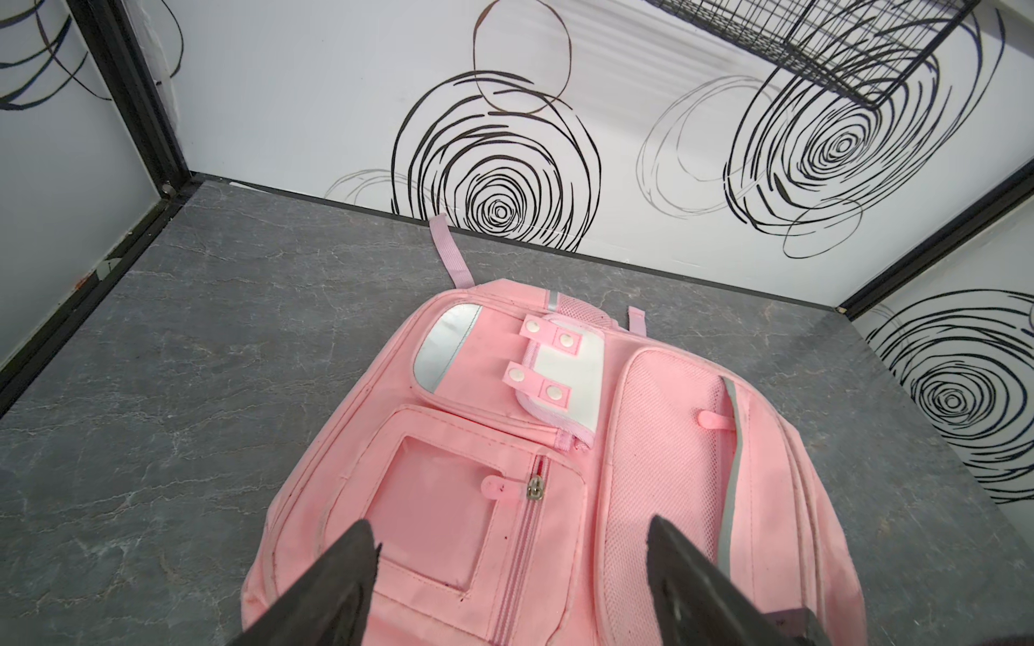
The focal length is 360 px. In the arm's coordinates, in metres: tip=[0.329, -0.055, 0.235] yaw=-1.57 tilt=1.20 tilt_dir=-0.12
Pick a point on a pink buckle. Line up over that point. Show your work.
Pink buckle: at (522, 378)
Spot straight below the gripper: (434, 607)
Error right in the picture: about 0.050 m
Error up in the picture: about 0.139 m
Picture right, in the arm's axes = (cos(yaw), sin(yaw)) = (cos(-1.57), sin(-1.57)) = (0.001, -1.000)
Picture up, in the arm's axes = (-sin(yaw), cos(yaw)) = (1.000, 0.001)
Move = error right * picture right + error up * picture up = 0.050 * (0.001, -1.000) + 0.139 * (1.000, 0.001) = (0.139, -0.050) m
New position = tip + move = (0.329, -0.055) + (0.139, -0.050) = (0.468, -0.105) m
Length of the move = sqrt(0.139^2 + (-0.050)^2) = 0.148 m
Lined up before the move (within 0.02 m)? 0.148 >= 0.02, so no
